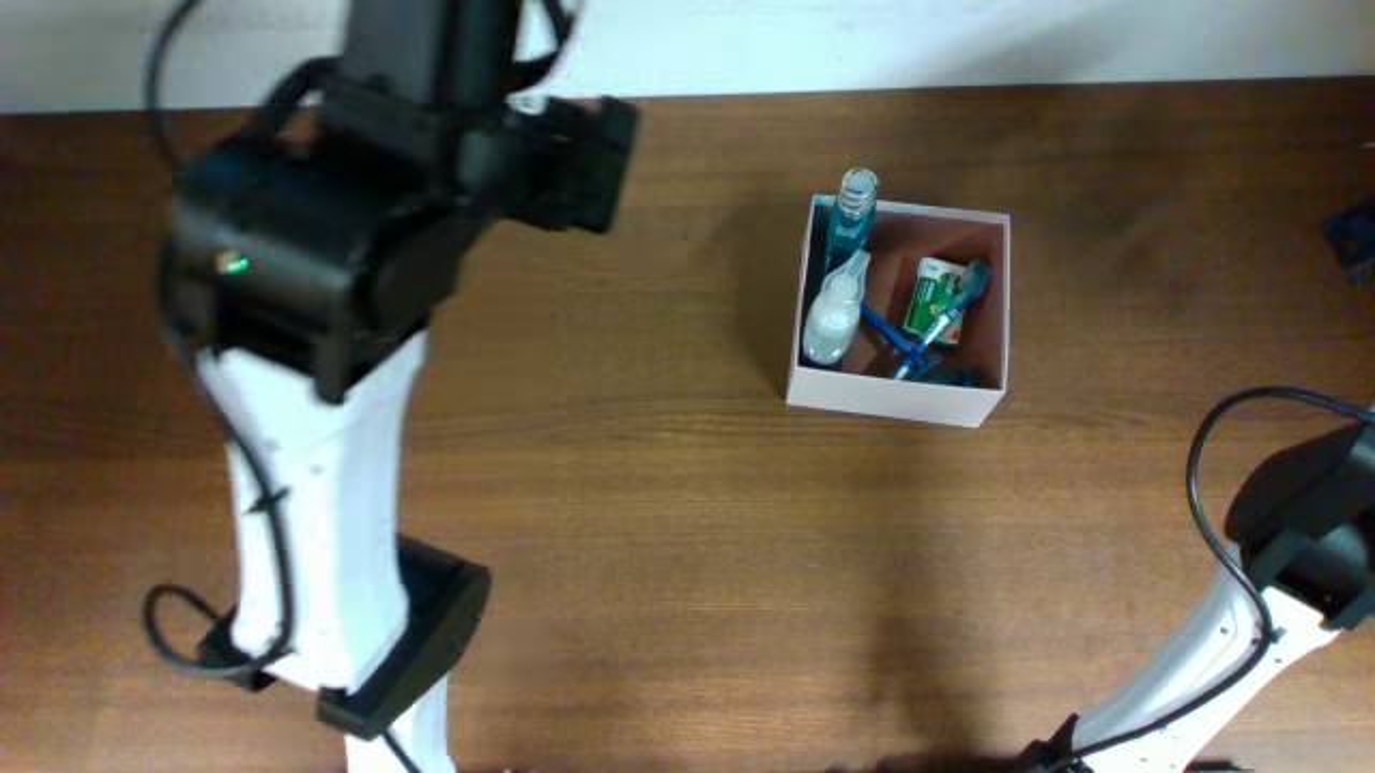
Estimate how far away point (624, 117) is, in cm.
49.7
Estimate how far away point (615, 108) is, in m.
0.495
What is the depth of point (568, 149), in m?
0.480
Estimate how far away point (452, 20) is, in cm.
34.5
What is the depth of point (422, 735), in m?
0.595
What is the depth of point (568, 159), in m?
0.482
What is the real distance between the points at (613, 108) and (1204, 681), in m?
0.499
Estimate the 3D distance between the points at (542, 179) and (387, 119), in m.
0.137
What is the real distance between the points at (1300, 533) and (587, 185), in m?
0.442
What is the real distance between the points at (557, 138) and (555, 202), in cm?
3.2
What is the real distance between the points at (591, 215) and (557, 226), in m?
0.025
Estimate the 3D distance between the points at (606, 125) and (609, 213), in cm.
4.5
